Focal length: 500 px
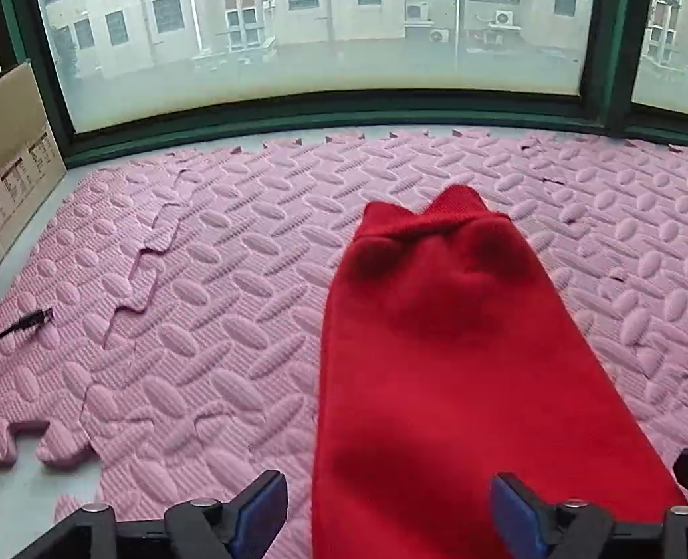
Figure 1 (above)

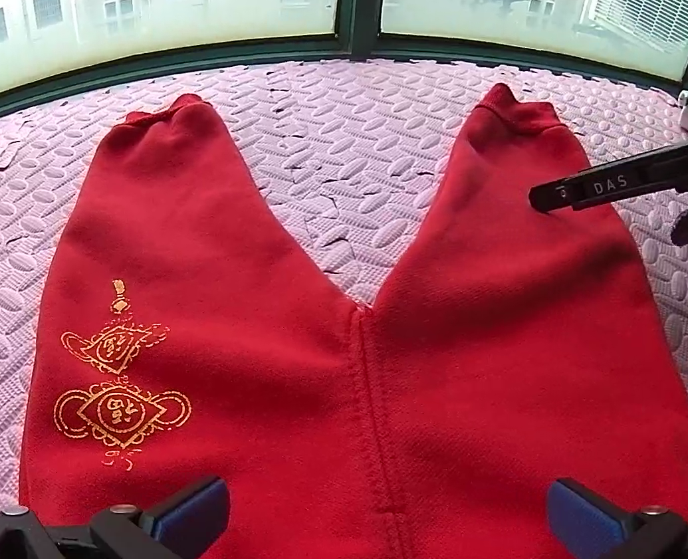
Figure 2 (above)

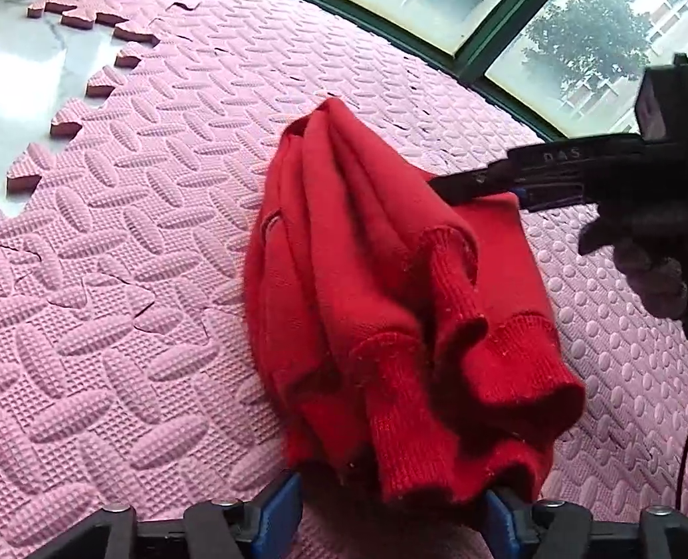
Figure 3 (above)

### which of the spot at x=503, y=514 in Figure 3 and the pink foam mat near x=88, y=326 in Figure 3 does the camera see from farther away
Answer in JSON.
{"value": "pink foam mat near x=88, y=326 in Figure 3"}

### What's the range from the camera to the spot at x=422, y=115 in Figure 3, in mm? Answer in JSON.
{"value_mm": 522}

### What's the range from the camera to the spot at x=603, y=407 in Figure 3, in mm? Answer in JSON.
{"value_mm": 333}

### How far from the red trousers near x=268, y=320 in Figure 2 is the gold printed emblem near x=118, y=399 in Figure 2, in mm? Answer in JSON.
{"value_mm": 79}

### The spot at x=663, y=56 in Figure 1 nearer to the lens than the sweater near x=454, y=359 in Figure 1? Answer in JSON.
{"value": false}

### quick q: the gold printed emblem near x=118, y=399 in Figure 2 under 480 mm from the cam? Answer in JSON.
{"value": true}

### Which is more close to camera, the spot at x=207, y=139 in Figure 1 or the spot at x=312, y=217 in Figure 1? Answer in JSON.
{"value": "spot at x=312, y=217 in Figure 1"}

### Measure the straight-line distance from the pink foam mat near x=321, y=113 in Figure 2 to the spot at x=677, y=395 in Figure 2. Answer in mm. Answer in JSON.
{"value_mm": 365}

